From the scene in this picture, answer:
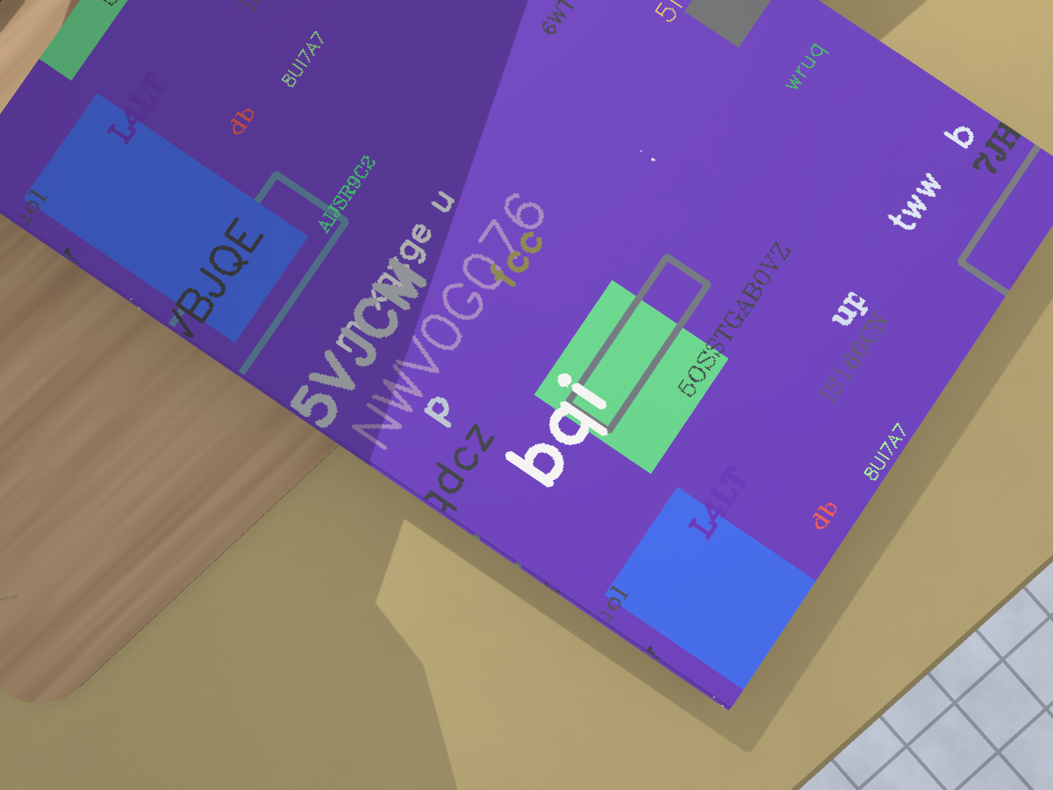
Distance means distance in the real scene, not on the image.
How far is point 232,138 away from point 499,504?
0.111m

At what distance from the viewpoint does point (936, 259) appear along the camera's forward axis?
0.331 meters

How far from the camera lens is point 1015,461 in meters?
0.348

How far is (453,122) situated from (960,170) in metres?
0.125

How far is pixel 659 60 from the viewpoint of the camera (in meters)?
0.333

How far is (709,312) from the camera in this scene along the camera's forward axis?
33.1 cm

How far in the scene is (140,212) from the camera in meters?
0.332

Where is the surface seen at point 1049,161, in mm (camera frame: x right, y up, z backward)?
(128, 57, -332)

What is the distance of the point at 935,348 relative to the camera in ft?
1.083

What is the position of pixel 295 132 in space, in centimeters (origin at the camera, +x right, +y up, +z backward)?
(-5.7, 6.4, -33.3)

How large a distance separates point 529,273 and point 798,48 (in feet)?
0.283

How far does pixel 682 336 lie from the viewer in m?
0.330

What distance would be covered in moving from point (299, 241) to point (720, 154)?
0.345ft

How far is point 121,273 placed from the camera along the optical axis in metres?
0.331

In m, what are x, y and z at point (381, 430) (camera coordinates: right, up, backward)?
(-0.035, -0.009, -0.329)

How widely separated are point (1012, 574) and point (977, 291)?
7.4 cm

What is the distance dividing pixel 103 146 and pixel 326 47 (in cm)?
6.0

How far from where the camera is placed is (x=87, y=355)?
34.8 centimetres
